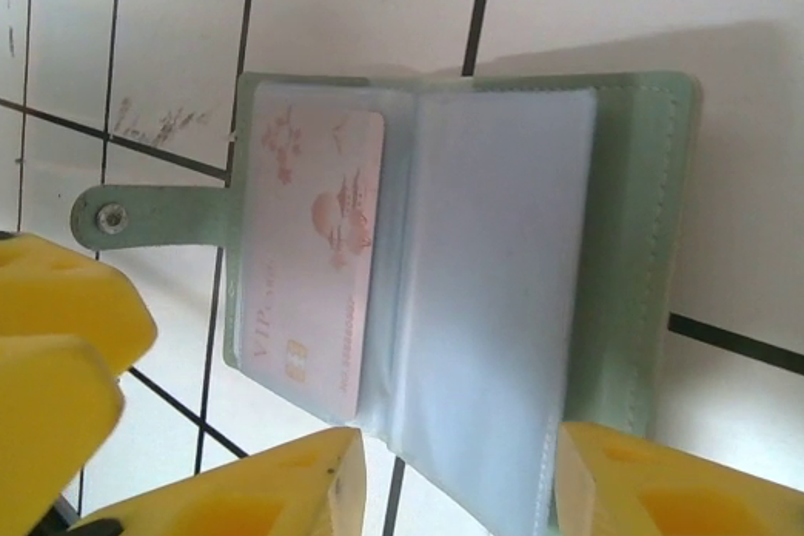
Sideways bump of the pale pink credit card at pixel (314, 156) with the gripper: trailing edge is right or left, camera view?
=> right
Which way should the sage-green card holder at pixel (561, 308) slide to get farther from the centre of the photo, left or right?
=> right
